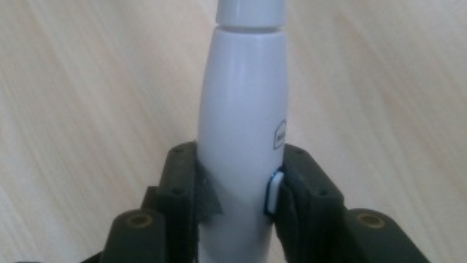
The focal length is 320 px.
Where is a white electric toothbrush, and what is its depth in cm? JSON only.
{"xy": [246, 82], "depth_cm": 7.8}
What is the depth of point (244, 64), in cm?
7.7
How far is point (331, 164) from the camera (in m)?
0.177
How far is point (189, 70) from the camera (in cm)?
17.6
